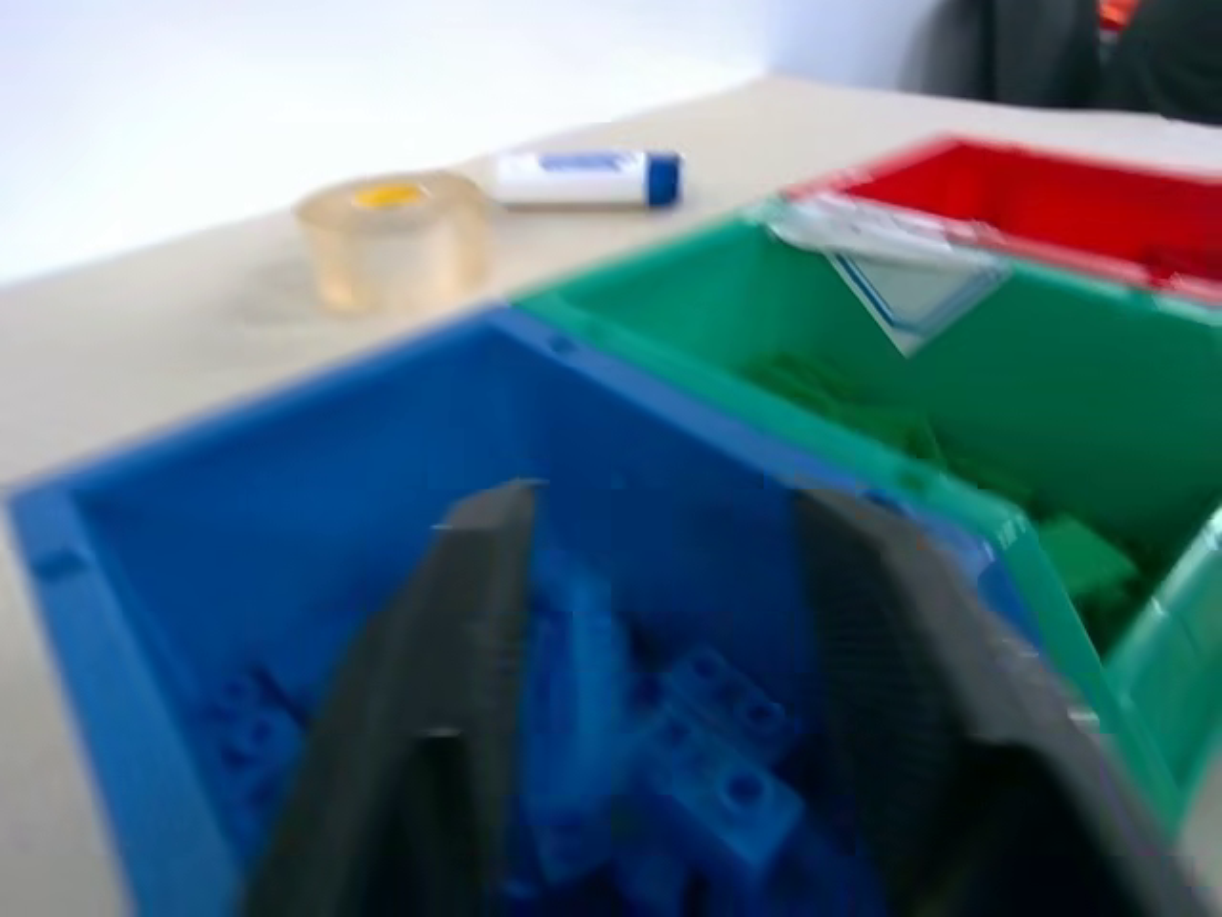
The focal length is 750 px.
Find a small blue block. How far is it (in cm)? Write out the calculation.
Position in the image: (711, 686)
Endpoints: (679, 661), (788, 751)
Span in pixels = sqrt((788 - 679)^2 + (751 - 661)^2) = 141 px
True span: about 3.1 cm
Distance = focal length * true span / span in pixels = 750 * 3.1 / 141 = 16.5 cm
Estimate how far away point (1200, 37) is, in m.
0.887
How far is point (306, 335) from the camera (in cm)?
39.5
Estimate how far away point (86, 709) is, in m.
0.110
